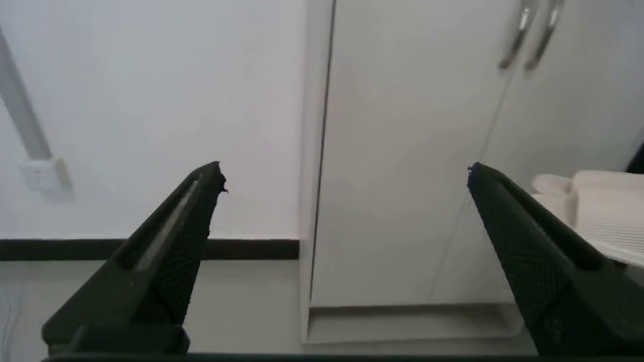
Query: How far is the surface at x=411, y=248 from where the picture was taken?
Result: 21.2 inches.
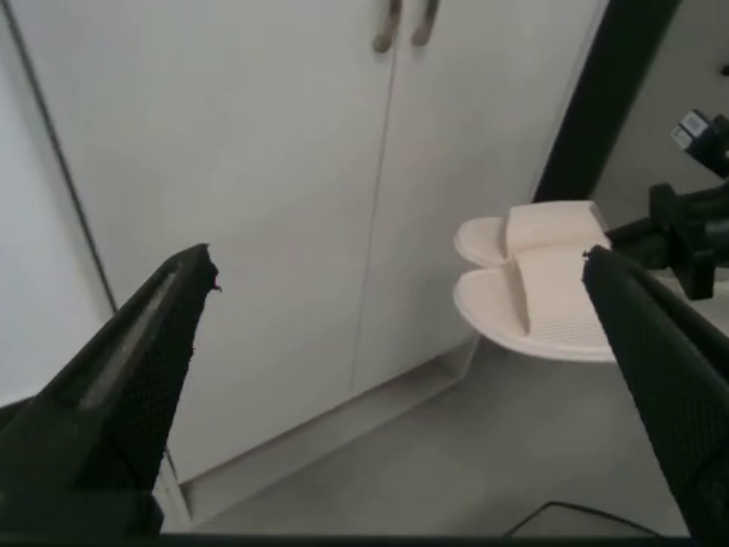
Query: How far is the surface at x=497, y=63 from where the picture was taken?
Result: 16.1 inches.
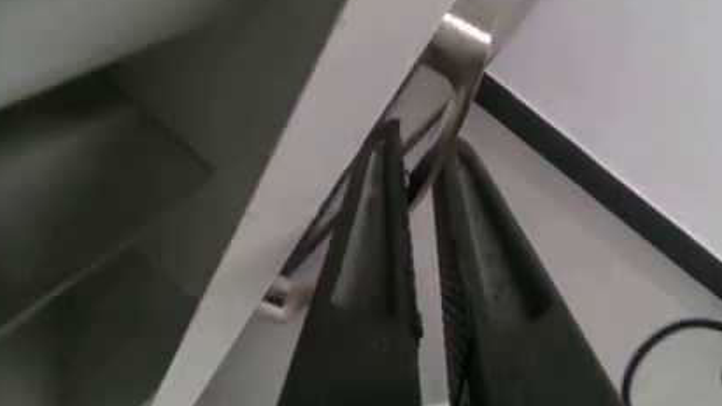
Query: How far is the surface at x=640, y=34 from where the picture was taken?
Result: 39.5 inches.
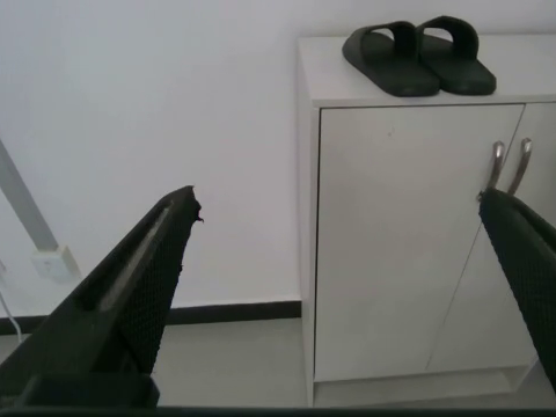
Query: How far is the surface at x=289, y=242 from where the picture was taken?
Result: 32.6 inches.
